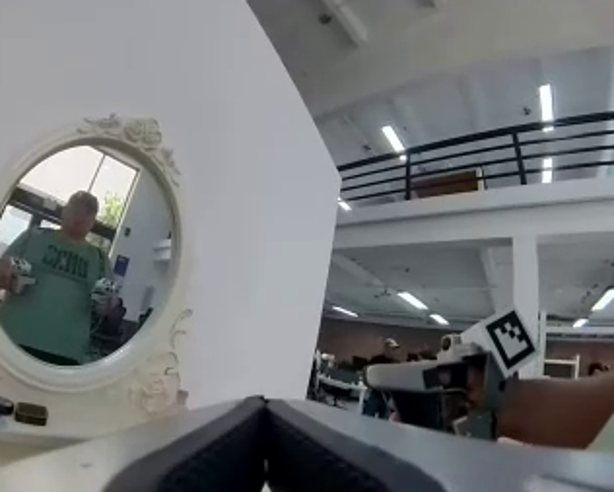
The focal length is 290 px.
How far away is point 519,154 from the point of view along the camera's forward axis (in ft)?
9.753

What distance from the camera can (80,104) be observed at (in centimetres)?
55.2

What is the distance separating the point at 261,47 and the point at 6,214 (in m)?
1.187

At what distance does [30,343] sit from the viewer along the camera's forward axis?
0.458m

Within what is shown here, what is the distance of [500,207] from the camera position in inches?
107.68

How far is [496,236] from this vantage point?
271.9 cm

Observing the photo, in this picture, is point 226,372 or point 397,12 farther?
point 397,12

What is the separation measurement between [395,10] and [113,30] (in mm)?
5436

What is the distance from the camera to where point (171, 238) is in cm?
78.4

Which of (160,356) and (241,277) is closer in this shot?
(160,356)

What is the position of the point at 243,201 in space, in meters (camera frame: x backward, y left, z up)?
(-0.998, 0.217, 0.158)

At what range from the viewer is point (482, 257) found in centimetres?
348.6

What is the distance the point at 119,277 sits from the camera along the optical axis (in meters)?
0.655

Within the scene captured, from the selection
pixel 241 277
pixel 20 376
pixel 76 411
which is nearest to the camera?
pixel 20 376

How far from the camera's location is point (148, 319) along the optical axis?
0.708 meters

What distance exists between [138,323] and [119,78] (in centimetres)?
67.9

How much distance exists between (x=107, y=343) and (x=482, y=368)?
30.24 inches

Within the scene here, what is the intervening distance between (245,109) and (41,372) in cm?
105.2

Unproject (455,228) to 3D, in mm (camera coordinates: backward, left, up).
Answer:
(-3003, -1561, 187)

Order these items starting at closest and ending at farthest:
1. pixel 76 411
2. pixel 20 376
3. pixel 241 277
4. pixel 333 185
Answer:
pixel 20 376
pixel 76 411
pixel 241 277
pixel 333 185

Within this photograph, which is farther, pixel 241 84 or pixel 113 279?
pixel 241 84

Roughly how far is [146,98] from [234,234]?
0.501 metres

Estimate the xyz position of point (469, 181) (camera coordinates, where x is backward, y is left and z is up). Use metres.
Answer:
(-3.417, -1.981, 0.775)
